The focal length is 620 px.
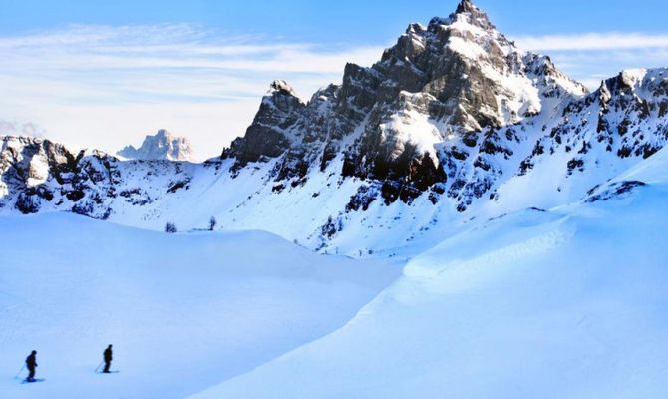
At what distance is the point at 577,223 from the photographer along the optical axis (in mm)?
23984

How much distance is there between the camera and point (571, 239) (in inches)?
907

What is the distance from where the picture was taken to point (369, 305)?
2338 centimetres

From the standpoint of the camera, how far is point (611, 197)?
96.3 ft

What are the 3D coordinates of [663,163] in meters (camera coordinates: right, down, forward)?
(22.73, -2.51, 42.72)

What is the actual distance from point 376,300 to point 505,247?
5.61 meters

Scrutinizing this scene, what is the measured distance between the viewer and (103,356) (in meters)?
29.5

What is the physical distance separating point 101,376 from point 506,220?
20.8 metres

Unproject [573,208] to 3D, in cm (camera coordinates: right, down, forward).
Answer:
(1185, 47, 3061)

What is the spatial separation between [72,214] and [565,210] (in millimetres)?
34127

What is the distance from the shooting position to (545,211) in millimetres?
32031

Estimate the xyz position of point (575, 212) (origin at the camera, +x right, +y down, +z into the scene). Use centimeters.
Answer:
(1078, 60, 2761)

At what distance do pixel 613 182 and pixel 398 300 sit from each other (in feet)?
85.7

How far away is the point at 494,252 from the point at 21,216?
35.3 m

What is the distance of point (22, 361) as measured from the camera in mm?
28797

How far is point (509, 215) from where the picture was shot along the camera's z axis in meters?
32.8

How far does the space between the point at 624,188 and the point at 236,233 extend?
28.9 m

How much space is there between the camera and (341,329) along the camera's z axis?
71.5 ft
